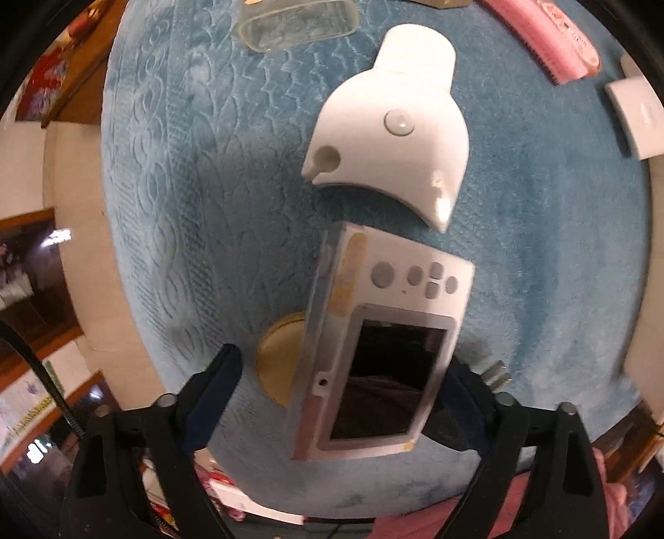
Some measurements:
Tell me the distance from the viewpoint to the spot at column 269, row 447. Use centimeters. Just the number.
12.3
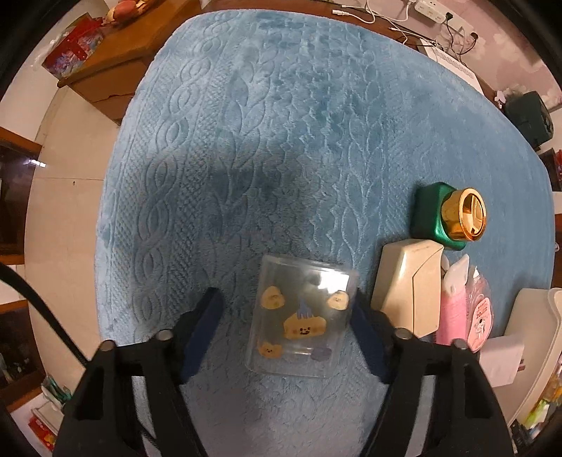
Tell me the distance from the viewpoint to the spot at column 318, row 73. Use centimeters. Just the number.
12.1
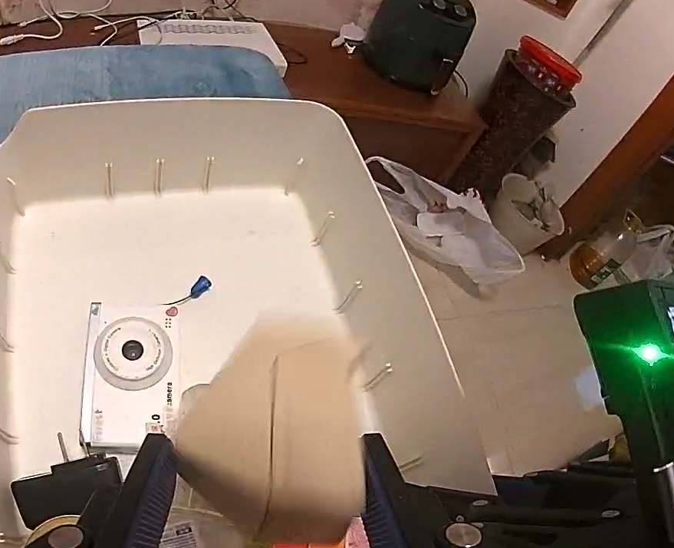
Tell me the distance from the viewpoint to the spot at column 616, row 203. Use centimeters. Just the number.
145.4
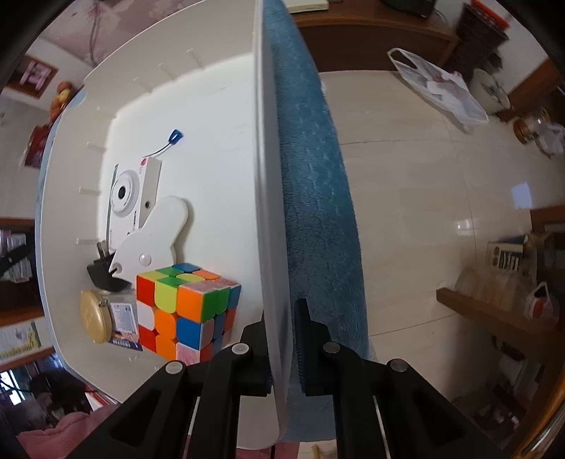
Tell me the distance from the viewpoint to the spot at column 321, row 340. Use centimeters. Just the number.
8.9
